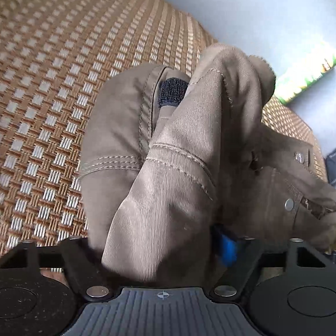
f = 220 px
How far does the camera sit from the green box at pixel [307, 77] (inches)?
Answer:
The camera is 15.6in from the green box at pixel [307, 77].
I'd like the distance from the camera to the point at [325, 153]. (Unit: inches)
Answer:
Roughly 28.5in from the viewpoint.
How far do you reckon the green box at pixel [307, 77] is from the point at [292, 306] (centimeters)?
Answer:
approx 52.3cm
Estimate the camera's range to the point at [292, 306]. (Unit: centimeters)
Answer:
The camera is 4.5cm from the point at [292, 306].
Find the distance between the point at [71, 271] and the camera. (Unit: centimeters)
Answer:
That's 6.7cm.
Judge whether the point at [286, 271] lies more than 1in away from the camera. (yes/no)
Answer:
yes
